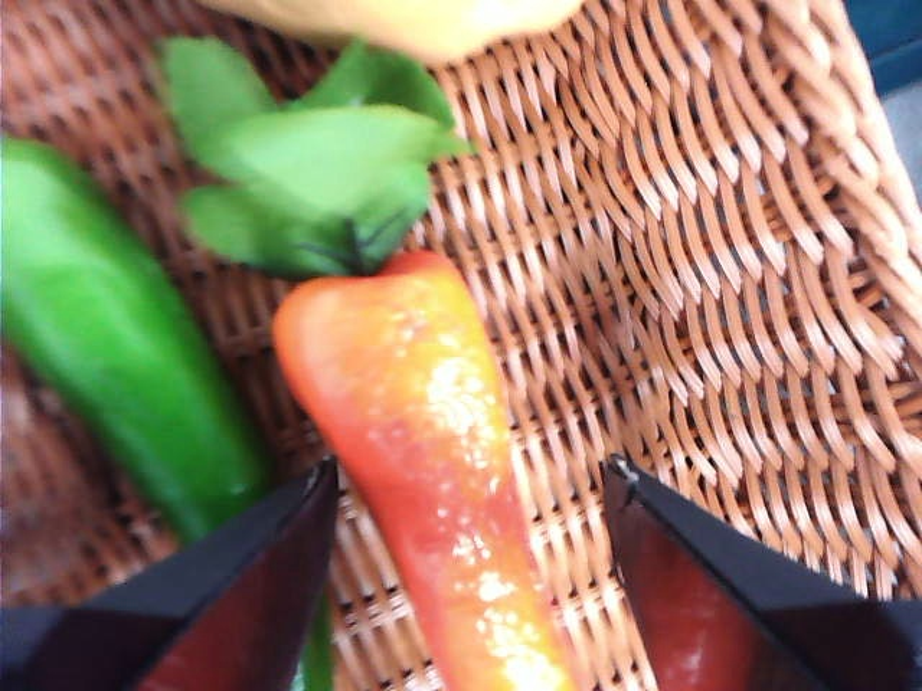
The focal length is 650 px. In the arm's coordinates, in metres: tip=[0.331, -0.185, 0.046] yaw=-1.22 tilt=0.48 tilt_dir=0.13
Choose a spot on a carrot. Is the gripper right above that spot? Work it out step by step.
Carrot: pixel (424, 445)
Going straight down, the gripper lands at: (471, 478)
Gap right in the picture ~ -0.011 m
Gap up in the picture ~ 0.007 m
Picture right, in the arm's axes = (cos(yaw), sin(yaw)) = (cos(-1.22), sin(-1.22)) = (0.344, -0.939)
Picture up, in the arm's axes = (-sin(yaw), cos(yaw)) = (0.939, 0.344)
Move = gap right * picture right + gap up * picture up = -0.011 * (0.344, -0.939) + 0.007 * (0.939, 0.344) = (0.003, 0.013) m
Target = tip + move = (0.331, -0.185) + (0.003, 0.013) = (0.334, -0.172) m
Length of the move = sqrt(0.003**2 + 0.013**2) = 0.013 m
Lined up (within 0.02 m)? 0.013 < 0.02, so yes
